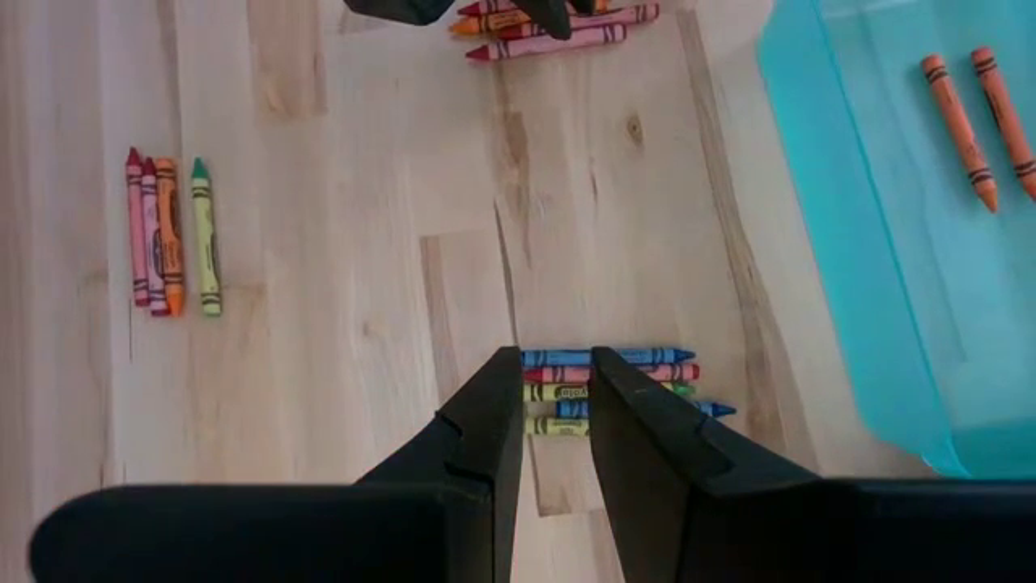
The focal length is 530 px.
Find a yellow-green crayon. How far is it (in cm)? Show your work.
Location: (199, 177)
Endpoints: (199, 159), (212, 314)
Size in the image = √((212 - 199)² + (314 - 159)²) = 156 px
Actual size ≈ 8.9 cm
Depth = focal length · actual size / size in the image = 530 · 8.9 / 156 = 30.2 cm
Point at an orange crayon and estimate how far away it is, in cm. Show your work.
Location: (933, 65)
Endpoints: (929, 56), (995, 211)
Size in the image = √((995 - 929)² + (211 - 56)²) = 168 px
Actual size ≈ 9.1 cm
Depth = focal length · actual size / size in the image = 530 · 9.1 / 168 = 28.7 cm
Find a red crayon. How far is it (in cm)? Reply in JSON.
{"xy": [505, 49], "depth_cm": 30.2}
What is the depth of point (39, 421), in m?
0.282
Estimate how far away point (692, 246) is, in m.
0.285
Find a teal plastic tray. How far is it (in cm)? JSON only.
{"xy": [926, 261], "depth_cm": 27.9}
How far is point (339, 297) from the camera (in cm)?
28.7
